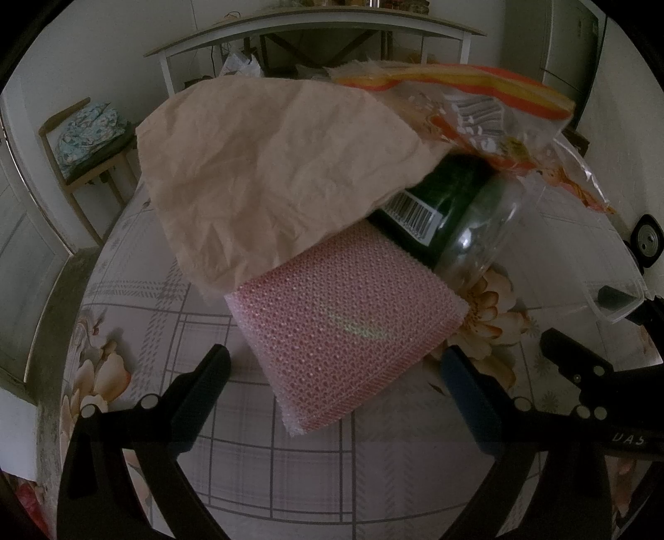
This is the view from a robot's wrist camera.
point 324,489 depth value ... 6.6 centimetres.
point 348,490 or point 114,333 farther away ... Point 114,333.
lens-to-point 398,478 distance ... 6.8 centimetres.
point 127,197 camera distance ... 94.5 centimetres.
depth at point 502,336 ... 9.8 centimetres.
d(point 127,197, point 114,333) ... 132.5 centimetres.
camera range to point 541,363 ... 8.7 centimetres.
